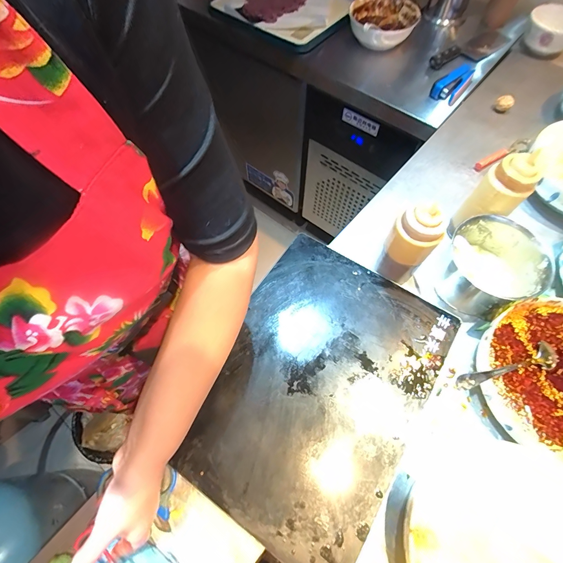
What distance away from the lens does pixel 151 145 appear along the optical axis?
202 millimetres

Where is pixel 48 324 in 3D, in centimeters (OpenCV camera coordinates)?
(-14.2, 2.6, 19.2)

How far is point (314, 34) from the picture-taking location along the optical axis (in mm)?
826

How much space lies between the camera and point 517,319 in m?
0.466

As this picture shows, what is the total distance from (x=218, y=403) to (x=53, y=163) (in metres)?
0.360

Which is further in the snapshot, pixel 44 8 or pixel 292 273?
pixel 292 273

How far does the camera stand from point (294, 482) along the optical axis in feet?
1.296

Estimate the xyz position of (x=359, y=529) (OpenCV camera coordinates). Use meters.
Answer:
(0.093, 0.294, 0.375)

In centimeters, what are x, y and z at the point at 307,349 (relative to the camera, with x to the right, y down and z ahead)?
(3.9, 10.1, 47.0)

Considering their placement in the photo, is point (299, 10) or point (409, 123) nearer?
point (409, 123)

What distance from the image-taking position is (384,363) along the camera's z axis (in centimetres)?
46.1

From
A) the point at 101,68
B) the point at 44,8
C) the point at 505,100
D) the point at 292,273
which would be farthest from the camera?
the point at 505,100

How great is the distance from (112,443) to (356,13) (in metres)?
1.380

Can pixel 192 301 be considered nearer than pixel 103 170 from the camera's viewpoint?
No

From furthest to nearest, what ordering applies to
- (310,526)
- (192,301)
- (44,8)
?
(310,526) > (192,301) > (44,8)

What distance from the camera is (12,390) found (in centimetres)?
21.1

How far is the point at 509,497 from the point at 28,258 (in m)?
0.517

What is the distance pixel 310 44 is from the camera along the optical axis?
83.5 centimetres

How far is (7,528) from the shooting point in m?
0.632

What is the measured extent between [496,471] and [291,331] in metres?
0.307

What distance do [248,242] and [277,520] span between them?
1.093ft

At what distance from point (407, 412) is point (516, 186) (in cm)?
35.6

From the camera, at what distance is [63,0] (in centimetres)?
13.5
